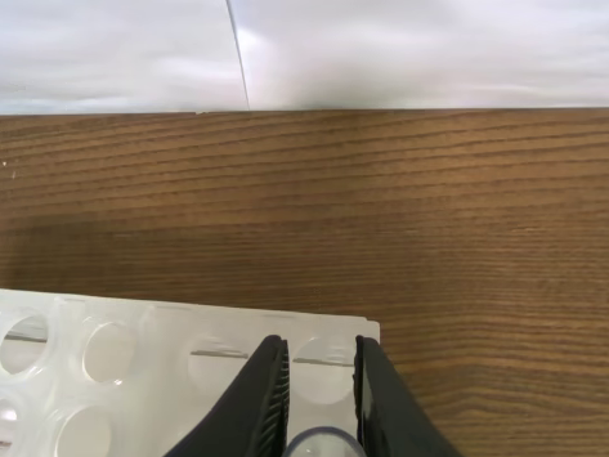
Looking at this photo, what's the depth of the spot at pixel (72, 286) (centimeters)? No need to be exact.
23

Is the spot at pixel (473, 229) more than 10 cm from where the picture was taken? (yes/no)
Yes

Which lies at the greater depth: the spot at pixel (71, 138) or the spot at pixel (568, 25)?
spot at pixel (71, 138)

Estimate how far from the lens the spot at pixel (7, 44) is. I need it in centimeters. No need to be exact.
24

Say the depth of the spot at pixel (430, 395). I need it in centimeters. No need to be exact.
20

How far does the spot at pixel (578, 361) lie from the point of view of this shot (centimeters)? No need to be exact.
20

